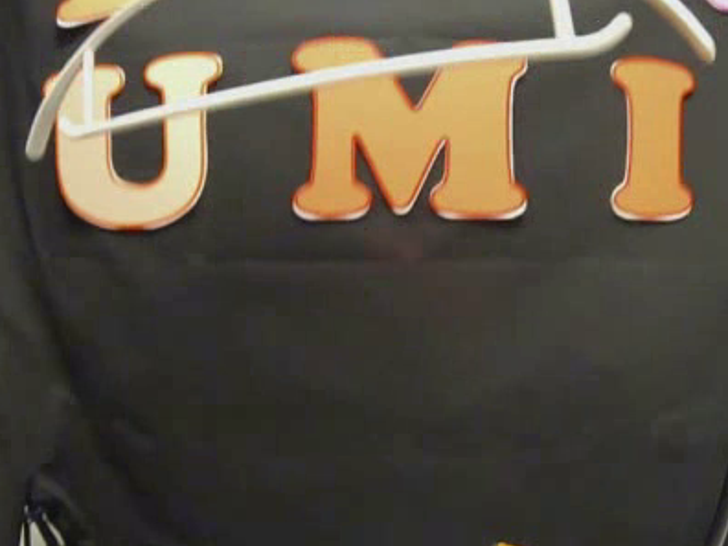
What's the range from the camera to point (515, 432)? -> Looks like 0.970 metres.
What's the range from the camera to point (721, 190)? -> Looks like 0.926 metres.
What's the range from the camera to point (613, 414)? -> Looks like 0.961 metres.
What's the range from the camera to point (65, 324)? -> Looks like 0.995 metres.
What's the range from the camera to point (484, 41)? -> Looks like 0.930 metres.
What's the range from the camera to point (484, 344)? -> Looks like 0.955 metres.
